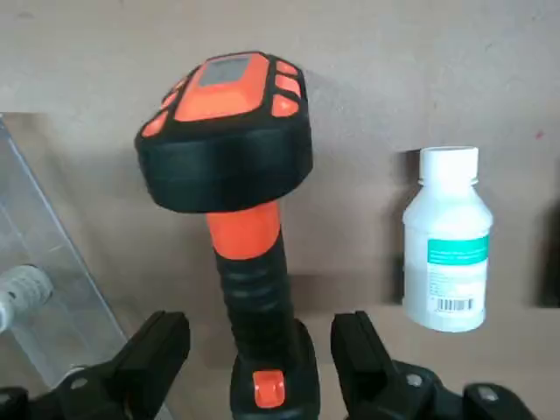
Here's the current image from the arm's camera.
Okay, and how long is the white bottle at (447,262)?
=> 10.0 centimetres
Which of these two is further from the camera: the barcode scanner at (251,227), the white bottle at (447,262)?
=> The white bottle
